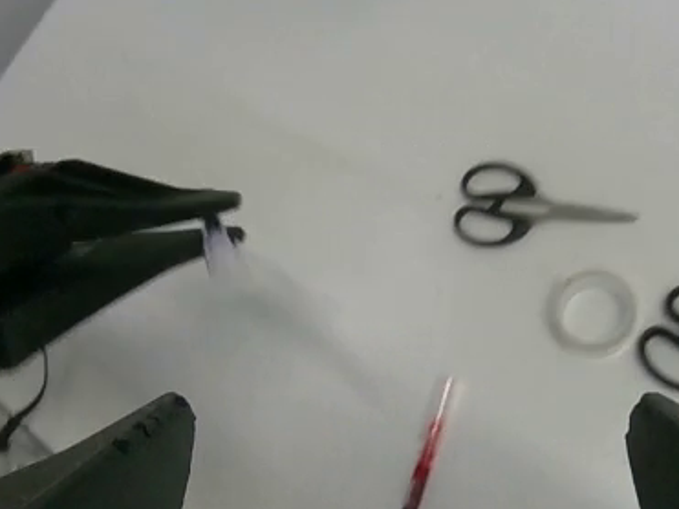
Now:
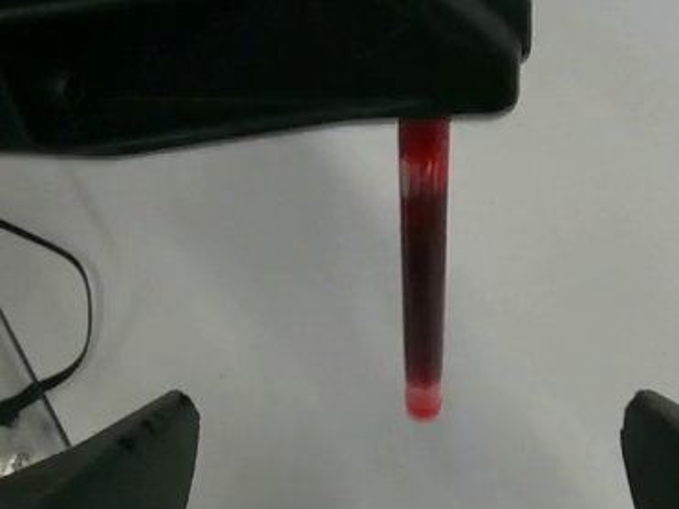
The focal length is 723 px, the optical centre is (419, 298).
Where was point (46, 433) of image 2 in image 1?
[33, 451]
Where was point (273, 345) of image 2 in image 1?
[168, 332]
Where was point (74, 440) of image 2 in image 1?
[59, 448]
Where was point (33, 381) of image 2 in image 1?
[11, 416]
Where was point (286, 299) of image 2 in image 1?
[168, 299]
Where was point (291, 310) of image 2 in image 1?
[173, 305]
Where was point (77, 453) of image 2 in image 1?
on the gripper
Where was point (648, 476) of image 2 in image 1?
on the gripper
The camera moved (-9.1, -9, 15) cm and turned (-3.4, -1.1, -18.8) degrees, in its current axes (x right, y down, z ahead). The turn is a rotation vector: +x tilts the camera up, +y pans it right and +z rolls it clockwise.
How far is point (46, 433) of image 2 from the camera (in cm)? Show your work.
Same point in image 1: (33, 451)
Lens distortion: small
With the camera's turn undone = (33, 451) rotated by (3.4, 1.1, 18.8) degrees = (31, 278)
Parallax in y = 278 − 433 = -155 px
Pixels from centre = 278 − 298 = -20 px
Depth = (focal length × move down − pixels from centre × move ahead) ÷ parallax = (723 × (-9) − (-20) × 15) ÷ (-155) = (-6507 − (-300)) ÷ (-155) = -6207 ÷ (-155) = 40.0 cm
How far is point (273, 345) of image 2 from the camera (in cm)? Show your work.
Same point in image 1: (168, 332)
Lens distortion: small
With the camera's turn undone = (168, 332) rotated by (3.4, 1.1, 18.8) degrees = (192, 210)
Parallax in y = 210 − 345 = -135 px
Pixels from centre = 210 − 298 = -88 px
Depth = (focal length × move down − pixels from centre × move ahead) ÷ parallax = (723 × (-9) − (-88) × 15) ÷ (-135) = (-6507 − (-1320)) ÷ (-135) = -5187 ÷ (-135) = 38.4 cm
